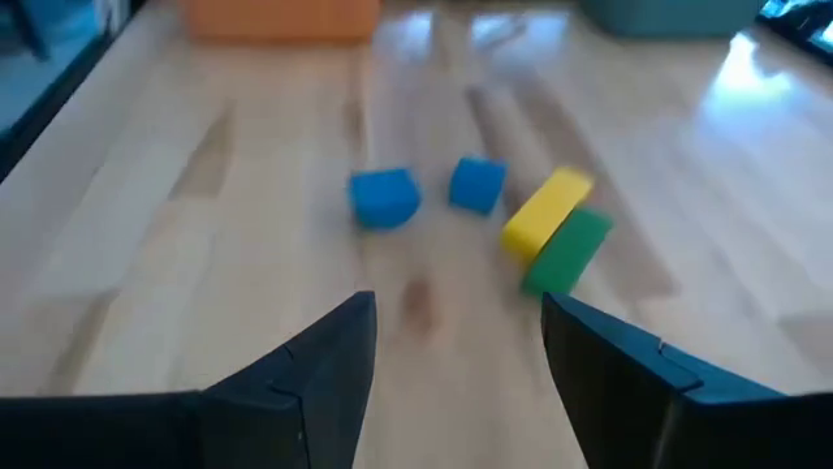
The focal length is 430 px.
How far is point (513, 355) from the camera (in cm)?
20.9
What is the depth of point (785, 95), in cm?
40.8
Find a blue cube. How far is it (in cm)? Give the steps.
Position in the image: (385, 199)
Edges: (352, 203), (419, 195)
Size in pixels = √((419 - 352)² + (203 - 195)²) = 67 px
Physical size ≈ 3.9 cm
Depth = focal length · physical size / size in pixels = 430 · 3.9 / 67 = 25.0 cm
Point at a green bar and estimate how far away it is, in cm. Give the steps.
Position in the image: (565, 255)
Edges: (548, 242), (586, 266)
Size in pixels = √((586 - 548)² + (266 - 242)²) = 45 px
Physical size ≈ 2.5 cm
Depth = focal length · physical size / size in pixels = 430 · 2.5 / 45 = 23.9 cm
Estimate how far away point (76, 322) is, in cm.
20.5
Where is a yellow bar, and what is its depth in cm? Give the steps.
Position in the image: (530, 228)
Edges: (529, 199), (558, 223)
Size in pixels = √((558 - 529)² + (223 - 199)²) = 38 px
Physical size ≈ 2.3 cm
Depth = focal length · physical size / size in pixels = 430 · 2.3 / 38 = 26.0 cm
